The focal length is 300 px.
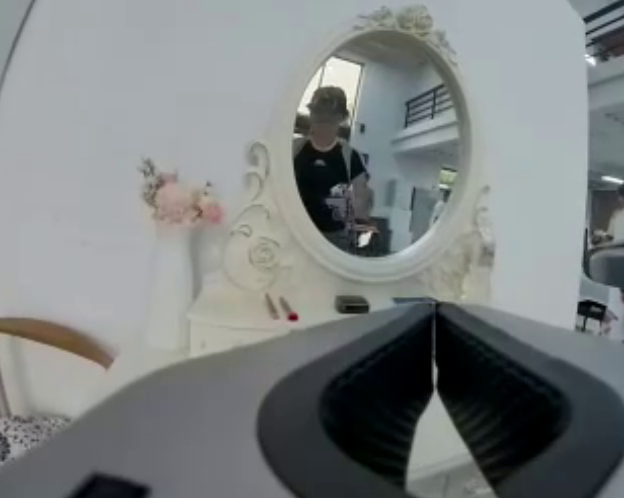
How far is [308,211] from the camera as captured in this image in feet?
2.340

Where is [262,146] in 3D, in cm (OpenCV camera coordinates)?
(-11.1, -20.7, 64.7)

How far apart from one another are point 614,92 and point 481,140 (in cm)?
311.7

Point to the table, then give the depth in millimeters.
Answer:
(264,320), 590 millimeters

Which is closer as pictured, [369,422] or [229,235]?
[369,422]

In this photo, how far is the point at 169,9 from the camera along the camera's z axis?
581 mm

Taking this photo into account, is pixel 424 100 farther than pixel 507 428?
Yes

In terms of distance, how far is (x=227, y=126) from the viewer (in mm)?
649

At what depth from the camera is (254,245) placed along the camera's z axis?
2.245 ft

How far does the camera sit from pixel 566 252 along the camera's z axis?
86.1 centimetres

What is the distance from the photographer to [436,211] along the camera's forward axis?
2.544 feet

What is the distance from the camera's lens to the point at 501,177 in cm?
74.2

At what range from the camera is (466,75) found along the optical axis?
671 mm

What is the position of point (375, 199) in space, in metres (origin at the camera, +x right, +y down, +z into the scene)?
(0.152, -0.119, 0.746)

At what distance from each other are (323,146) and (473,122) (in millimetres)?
416

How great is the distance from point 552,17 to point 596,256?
1277 mm

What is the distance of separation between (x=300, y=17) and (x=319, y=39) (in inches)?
3.31
